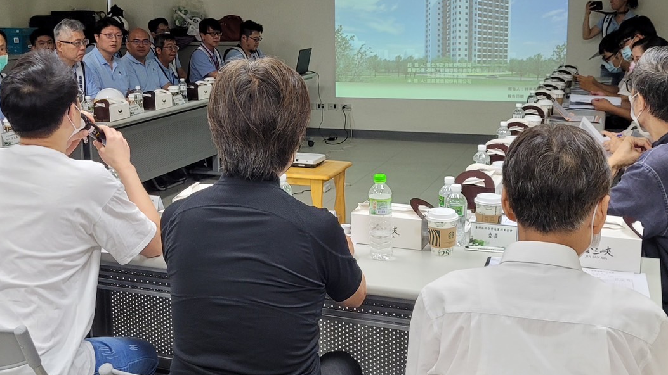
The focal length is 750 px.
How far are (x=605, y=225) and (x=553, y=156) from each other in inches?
32.4

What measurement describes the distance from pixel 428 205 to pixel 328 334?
0.57 m

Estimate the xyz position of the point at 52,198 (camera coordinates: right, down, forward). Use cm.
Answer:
(-65, 3, 171)

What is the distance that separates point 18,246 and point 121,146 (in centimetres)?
54

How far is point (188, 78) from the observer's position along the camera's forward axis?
7.64 metres

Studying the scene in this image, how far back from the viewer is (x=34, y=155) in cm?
173

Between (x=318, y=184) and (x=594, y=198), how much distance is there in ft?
9.83

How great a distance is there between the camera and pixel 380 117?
8743 millimetres

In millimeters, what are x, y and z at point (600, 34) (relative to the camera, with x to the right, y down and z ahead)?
(2663, -1539, 7660)

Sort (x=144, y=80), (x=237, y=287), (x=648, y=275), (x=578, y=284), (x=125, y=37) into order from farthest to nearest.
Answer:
(x=125, y=37) > (x=144, y=80) > (x=648, y=275) > (x=237, y=287) > (x=578, y=284)

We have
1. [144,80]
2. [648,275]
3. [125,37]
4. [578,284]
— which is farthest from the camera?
[125,37]

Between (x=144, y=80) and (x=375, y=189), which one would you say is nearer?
(x=375, y=189)

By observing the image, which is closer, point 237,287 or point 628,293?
point 628,293

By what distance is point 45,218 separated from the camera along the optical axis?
5.59 ft

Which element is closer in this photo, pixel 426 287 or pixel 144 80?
pixel 426 287

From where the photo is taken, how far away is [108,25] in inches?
233

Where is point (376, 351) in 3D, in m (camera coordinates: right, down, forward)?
(0.13, 0.51, 2.41)

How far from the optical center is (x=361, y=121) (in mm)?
8819

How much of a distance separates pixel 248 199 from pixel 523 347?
60cm

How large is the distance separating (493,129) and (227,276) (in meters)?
7.11

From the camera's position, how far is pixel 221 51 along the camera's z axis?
8.36 meters

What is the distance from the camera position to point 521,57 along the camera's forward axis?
26.6ft

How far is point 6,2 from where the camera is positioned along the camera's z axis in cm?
708
